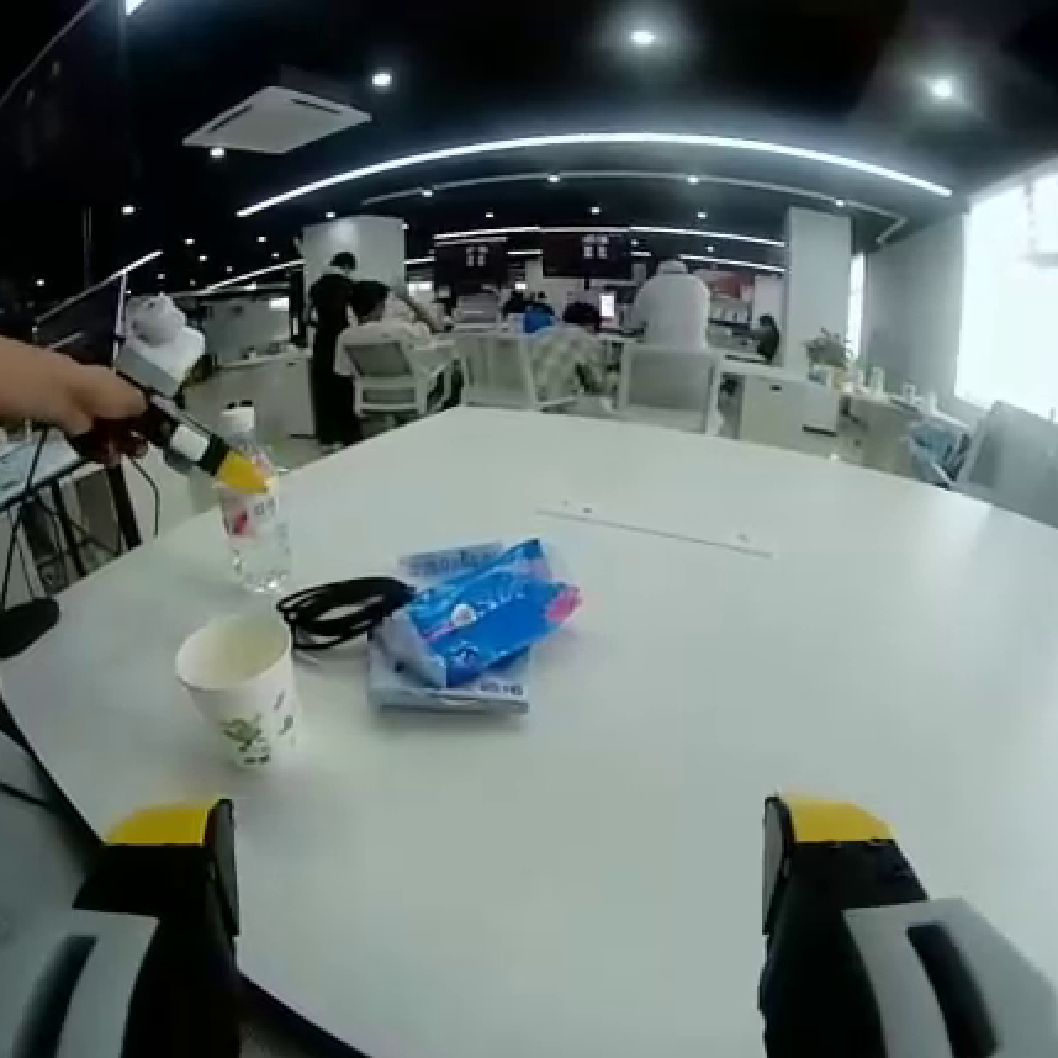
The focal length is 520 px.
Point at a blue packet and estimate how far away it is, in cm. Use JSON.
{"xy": [477, 617], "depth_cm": 36.1}
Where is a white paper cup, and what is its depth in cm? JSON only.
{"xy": [235, 664], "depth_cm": 29.2}
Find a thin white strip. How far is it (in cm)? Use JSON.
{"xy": [570, 136], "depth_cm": 308.4}
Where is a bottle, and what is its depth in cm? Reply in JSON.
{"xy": [252, 516], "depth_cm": 43.2}
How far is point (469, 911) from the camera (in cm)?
21.1
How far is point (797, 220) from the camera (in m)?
3.859
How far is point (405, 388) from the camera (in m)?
2.895
